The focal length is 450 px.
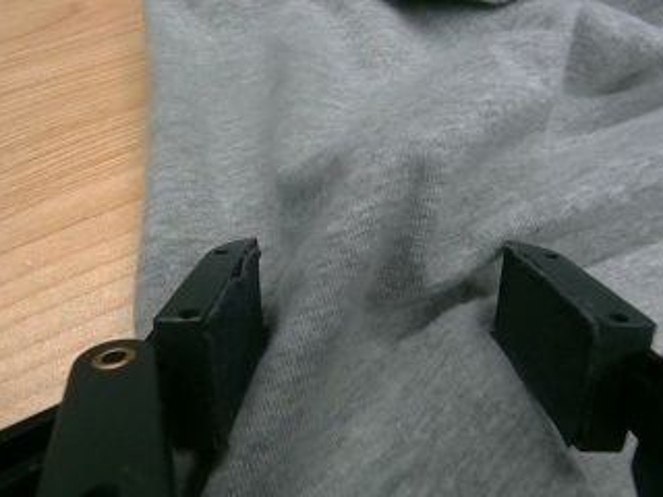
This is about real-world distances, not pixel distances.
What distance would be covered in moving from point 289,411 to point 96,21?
6.62 inches

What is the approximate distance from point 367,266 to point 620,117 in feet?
0.33

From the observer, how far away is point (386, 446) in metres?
0.08

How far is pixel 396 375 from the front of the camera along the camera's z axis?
8.8 cm

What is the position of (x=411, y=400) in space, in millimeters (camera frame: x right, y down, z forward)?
(15, 29, 85)

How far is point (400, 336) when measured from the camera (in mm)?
92

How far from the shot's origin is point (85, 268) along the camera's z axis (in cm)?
11.6

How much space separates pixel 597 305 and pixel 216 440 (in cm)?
6.4

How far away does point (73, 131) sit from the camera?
0.463ft

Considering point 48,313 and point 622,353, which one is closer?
point 622,353

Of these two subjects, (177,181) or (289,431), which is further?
(177,181)

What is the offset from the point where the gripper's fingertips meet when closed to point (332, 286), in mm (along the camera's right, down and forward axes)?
(-11, 1, -23)

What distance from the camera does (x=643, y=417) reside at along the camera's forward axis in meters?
0.06

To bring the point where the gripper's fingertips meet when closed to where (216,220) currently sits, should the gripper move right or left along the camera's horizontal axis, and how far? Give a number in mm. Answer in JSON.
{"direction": "left", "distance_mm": 38}

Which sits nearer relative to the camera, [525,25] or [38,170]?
[38,170]

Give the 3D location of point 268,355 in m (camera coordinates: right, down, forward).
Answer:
(-0.012, 0.021, 0.089)

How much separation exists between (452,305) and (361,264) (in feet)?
0.07

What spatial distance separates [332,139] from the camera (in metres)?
0.11

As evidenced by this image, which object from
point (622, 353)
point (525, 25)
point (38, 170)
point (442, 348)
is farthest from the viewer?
point (525, 25)

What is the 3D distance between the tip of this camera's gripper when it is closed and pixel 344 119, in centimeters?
4.3

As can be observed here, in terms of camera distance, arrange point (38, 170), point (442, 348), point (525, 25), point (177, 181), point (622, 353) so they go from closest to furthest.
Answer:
point (622, 353) → point (442, 348) → point (177, 181) → point (38, 170) → point (525, 25)

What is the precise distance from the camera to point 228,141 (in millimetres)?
126

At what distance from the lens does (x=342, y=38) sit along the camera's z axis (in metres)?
0.16

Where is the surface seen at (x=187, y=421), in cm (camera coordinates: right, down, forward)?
(-2.3, 2.7, 7.0)

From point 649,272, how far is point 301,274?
77 mm

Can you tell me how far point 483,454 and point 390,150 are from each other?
0.209 ft

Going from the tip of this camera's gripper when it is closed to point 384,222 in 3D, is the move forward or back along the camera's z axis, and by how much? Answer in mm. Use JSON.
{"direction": "back", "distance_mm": 18}
